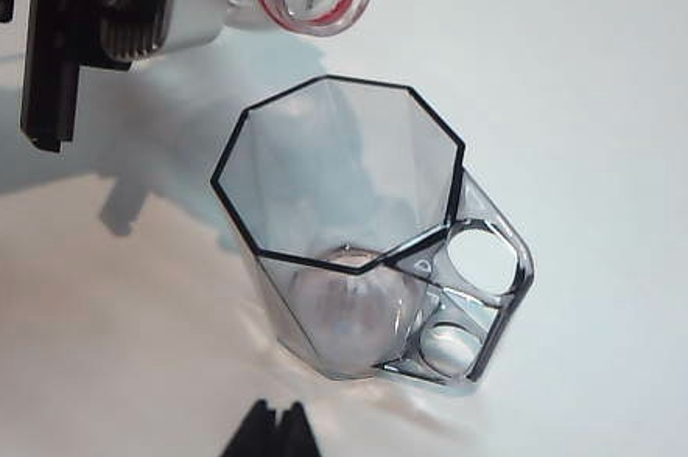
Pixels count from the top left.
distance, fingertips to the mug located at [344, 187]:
0.189 metres
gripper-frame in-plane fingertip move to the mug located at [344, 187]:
0.004 metres right; 0.076 metres down
